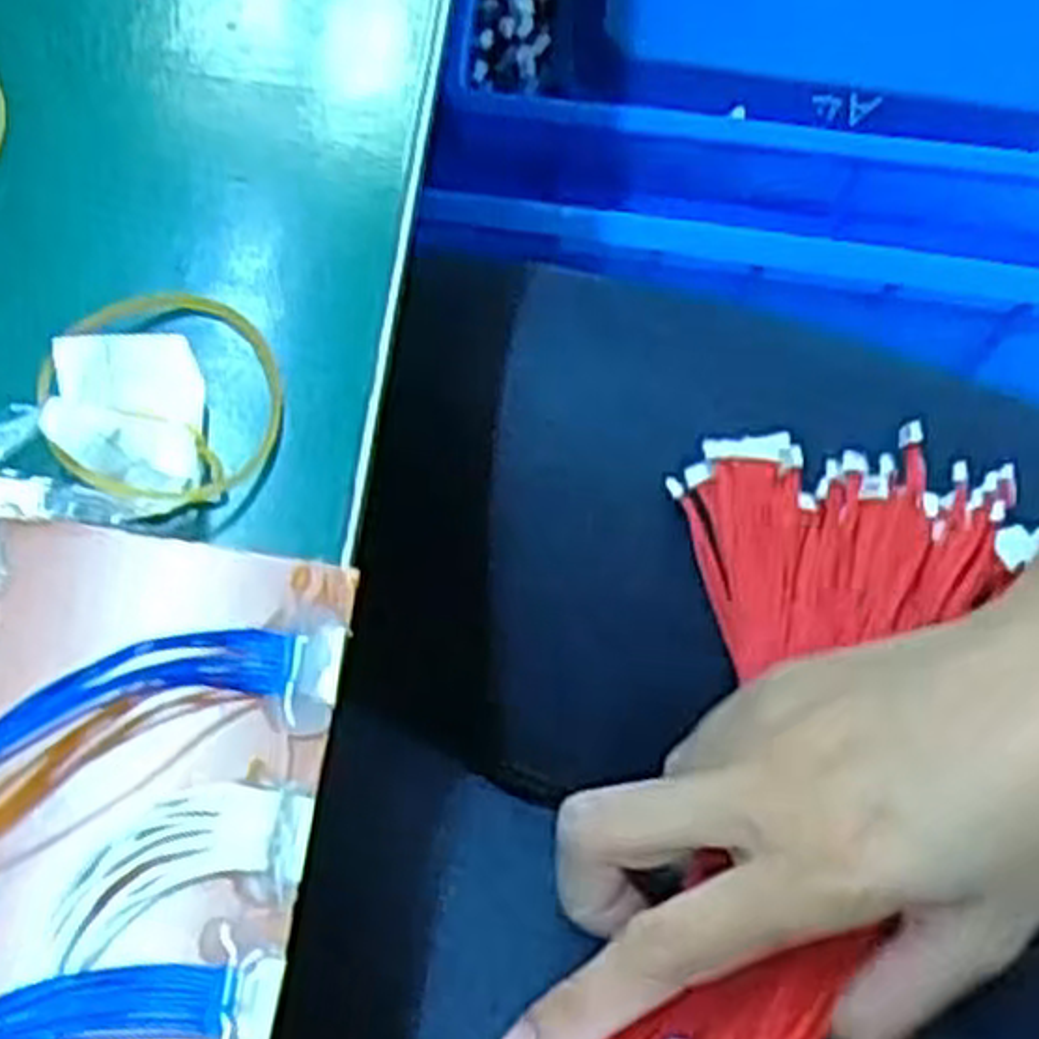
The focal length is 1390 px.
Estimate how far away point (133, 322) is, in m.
0.27
